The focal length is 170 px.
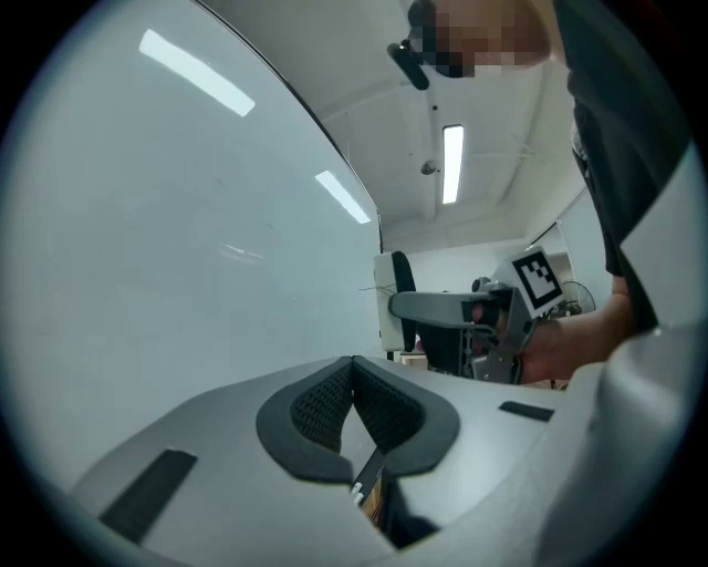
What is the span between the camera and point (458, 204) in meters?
3.106

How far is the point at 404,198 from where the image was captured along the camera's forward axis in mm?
3025

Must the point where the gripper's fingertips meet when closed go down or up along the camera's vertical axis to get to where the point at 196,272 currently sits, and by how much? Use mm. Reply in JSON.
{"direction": "up", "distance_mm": 60}

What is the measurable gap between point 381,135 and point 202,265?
8.474 feet

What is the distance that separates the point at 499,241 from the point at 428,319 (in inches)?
160.70

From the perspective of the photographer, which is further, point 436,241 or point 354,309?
point 436,241

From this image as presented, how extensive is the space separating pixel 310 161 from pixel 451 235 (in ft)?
12.493

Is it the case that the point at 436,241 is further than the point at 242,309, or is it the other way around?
the point at 436,241

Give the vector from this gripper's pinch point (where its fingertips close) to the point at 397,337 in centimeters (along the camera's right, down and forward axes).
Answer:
(3.8, 0.4, 5.0)

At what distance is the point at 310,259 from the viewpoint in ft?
0.901

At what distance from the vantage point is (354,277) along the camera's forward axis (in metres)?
0.428

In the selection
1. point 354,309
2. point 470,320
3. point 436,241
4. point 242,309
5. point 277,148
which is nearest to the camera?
point 470,320

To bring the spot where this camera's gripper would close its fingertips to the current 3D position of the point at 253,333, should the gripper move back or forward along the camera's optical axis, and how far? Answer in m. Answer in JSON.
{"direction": "forward", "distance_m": 0.056}

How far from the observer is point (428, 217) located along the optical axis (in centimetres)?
350.1

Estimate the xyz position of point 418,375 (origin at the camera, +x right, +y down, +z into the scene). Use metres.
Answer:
(0.033, 0.048, 0.074)

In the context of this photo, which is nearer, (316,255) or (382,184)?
(316,255)

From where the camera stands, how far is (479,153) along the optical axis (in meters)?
1.797

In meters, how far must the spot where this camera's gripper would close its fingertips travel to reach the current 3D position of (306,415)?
0.056

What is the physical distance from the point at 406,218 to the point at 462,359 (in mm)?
3979

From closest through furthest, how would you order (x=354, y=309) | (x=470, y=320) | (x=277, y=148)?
(x=470, y=320)
(x=277, y=148)
(x=354, y=309)

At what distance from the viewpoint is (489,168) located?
2.076 meters

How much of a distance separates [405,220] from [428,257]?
104.1 centimetres

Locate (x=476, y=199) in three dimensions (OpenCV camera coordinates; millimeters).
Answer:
(2653, -1714, 2886)

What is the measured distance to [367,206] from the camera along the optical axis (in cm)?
62.7

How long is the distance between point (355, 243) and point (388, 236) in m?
3.659

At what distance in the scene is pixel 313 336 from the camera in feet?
0.840

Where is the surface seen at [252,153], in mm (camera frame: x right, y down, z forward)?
(-137, -175, 178)
